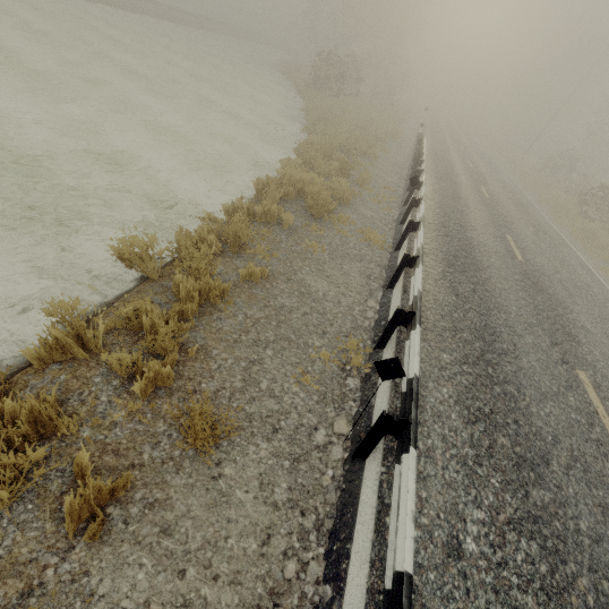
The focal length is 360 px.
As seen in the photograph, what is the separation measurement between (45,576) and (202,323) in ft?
9.85

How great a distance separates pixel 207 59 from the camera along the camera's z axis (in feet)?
93.6

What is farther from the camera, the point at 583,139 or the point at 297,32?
the point at 297,32

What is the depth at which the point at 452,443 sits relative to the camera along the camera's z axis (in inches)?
166

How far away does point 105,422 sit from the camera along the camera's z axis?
11.5 ft

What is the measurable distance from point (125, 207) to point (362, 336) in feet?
18.7

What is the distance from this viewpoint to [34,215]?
266 inches

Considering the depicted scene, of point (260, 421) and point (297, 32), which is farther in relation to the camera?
point (297, 32)

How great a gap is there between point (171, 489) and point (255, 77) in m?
31.8

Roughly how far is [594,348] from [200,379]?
26.5ft

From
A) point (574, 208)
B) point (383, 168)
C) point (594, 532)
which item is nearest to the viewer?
point (594, 532)

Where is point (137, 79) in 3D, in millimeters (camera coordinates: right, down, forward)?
(-7350, -9888, 17088)

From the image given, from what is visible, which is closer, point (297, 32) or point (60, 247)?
point (60, 247)

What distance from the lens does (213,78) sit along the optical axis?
23.0 m

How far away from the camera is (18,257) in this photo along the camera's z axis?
5.75 m

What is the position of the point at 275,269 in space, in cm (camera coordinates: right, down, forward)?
(-51, -60, 664)

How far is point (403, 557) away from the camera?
240 cm

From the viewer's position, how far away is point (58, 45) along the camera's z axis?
17.6 meters

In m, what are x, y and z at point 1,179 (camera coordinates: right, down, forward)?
(-5.83, -2.38, 7.45)

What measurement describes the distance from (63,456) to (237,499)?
1536 mm

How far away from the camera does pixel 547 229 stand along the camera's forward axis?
1580 centimetres

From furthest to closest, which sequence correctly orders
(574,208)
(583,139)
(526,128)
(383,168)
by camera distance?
(526,128) → (583,139) → (574,208) → (383,168)
